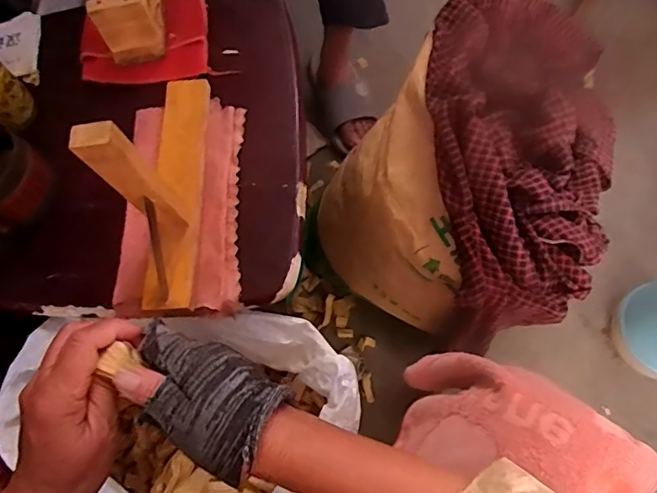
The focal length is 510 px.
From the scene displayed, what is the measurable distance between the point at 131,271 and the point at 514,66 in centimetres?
52.6

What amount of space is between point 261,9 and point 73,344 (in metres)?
0.470

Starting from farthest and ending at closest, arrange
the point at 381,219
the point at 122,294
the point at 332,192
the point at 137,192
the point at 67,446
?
the point at 332,192 > the point at 381,219 > the point at 122,294 > the point at 137,192 > the point at 67,446

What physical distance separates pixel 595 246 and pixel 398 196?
0.232m

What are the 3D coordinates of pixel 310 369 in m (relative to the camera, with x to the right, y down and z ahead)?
(-0.019, 0.128, 0.537)

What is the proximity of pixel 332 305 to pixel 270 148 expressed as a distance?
0.426 meters

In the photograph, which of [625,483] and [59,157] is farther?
[59,157]

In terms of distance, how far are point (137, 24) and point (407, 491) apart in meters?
0.539

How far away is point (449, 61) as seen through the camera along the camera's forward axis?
1.965ft

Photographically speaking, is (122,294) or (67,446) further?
(122,294)

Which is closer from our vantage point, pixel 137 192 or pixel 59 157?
pixel 137 192

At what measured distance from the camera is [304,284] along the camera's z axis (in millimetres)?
945

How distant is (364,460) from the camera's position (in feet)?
1.076

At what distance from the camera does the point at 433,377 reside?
524mm

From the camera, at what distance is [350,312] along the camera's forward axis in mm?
919

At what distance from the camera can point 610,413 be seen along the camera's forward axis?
32.89 inches

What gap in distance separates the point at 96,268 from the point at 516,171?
48.8 centimetres

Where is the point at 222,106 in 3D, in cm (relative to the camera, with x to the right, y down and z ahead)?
(-12.1, -15.9, 57.7)

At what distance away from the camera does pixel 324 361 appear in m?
0.528

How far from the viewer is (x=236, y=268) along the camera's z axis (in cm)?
51.4

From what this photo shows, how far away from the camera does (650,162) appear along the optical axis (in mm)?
995

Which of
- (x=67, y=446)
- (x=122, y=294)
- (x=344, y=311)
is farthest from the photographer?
(x=344, y=311)

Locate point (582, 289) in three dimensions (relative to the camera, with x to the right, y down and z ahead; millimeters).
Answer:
(282, 47, 567)
